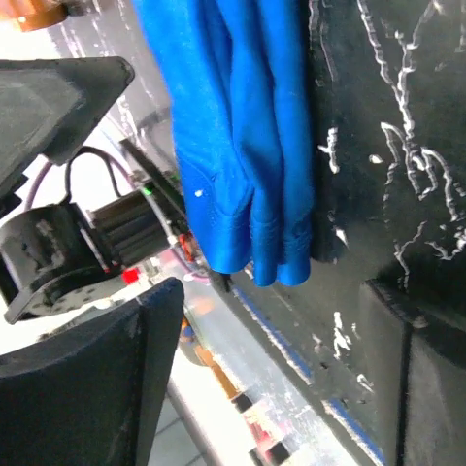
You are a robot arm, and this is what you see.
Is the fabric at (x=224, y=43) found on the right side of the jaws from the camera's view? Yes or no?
no
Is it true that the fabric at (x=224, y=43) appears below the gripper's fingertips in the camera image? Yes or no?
no
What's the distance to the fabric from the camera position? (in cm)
11.3 cm
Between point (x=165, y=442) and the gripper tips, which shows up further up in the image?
the gripper tips
